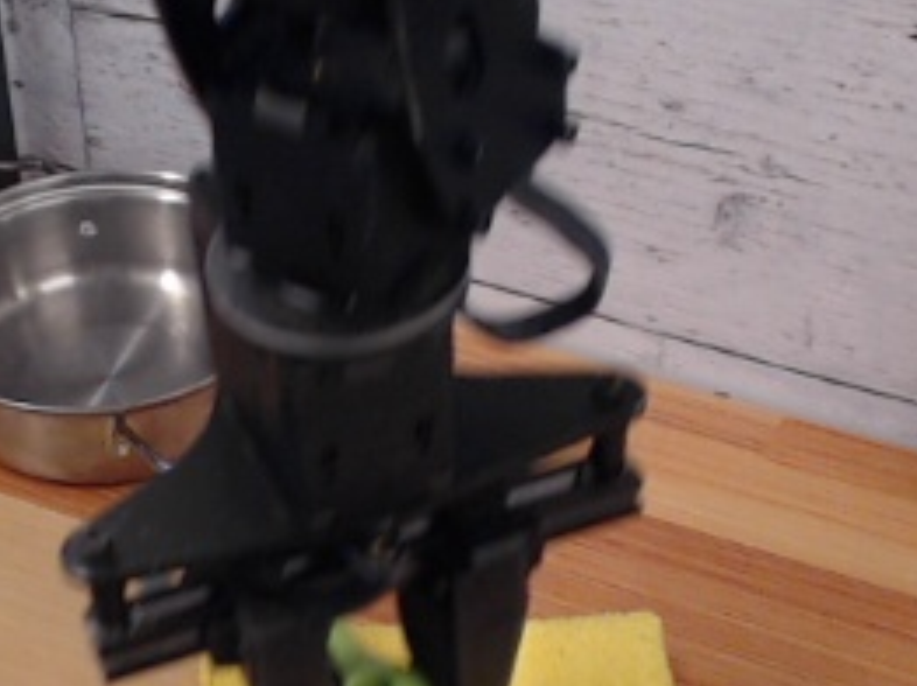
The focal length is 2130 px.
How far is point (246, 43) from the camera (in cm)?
30.1
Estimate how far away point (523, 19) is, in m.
0.295
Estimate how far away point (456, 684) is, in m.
0.392
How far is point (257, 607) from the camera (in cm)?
35.6
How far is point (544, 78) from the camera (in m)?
0.308
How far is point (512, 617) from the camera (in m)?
0.375
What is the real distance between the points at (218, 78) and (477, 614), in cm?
11.3
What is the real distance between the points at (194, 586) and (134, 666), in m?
0.017
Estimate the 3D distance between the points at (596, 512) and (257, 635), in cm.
6.8
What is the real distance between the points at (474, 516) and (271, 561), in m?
0.036
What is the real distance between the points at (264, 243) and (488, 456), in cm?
6.2
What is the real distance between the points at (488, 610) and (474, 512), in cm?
1.8
